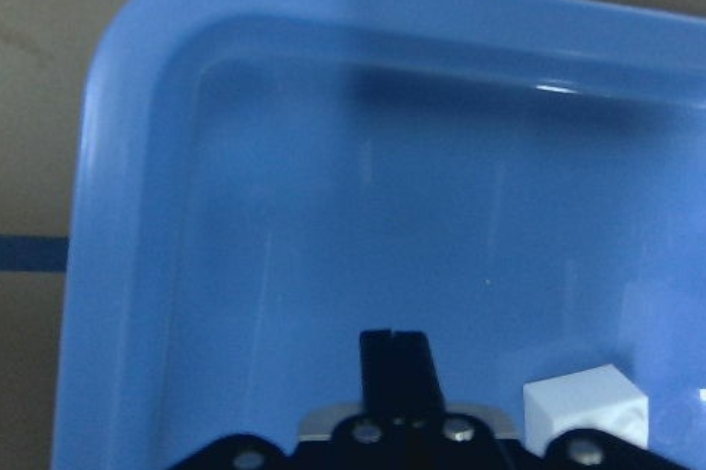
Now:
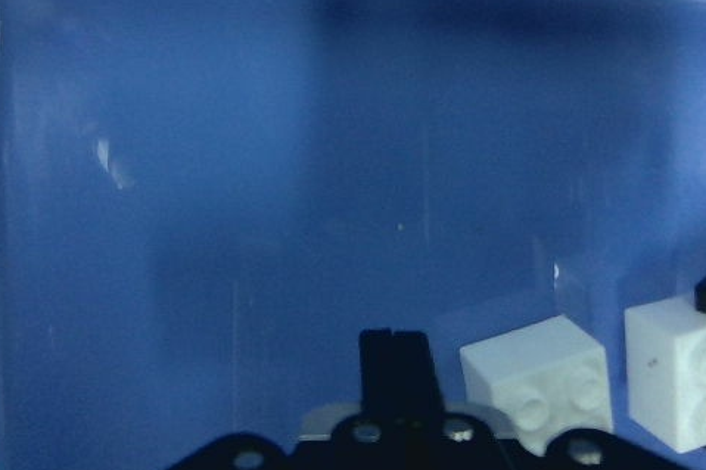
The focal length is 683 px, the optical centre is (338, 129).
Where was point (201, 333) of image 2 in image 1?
[317, 356]
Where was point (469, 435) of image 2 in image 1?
on the gripper
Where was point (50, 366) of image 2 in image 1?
[199, 372]
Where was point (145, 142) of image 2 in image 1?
[291, 198]
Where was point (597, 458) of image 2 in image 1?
on the gripper
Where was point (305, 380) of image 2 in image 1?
hidden
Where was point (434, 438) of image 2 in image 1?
on the gripper
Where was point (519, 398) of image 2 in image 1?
hidden
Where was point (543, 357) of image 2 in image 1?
[595, 399]
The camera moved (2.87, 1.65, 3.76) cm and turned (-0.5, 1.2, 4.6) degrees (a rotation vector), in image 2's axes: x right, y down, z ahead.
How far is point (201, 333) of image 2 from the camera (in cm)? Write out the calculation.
Same point in image 1: (317, 356)
Lens distortion: small
Corrected for the turn = (317, 356) rotated by (0.5, -1.2, -4.6) degrees = (321, 351)
Disparity in x = 321 - 201 = 120 px
Pixels from centre = 321 - 338 = -17 px
Depth = (focal length · move right - pixels from centre · move ahead) / disparity = (683 · 2.87 - (-17) · 3.76) / 120 = (1960.21 - (-63.92)) / 120 = 2024.13 / 120 = 16.9 cm
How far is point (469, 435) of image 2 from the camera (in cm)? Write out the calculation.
Same point in image 1: it moves with the camera, so can't triangulate
Depth by eye ≈ 11.2 cm
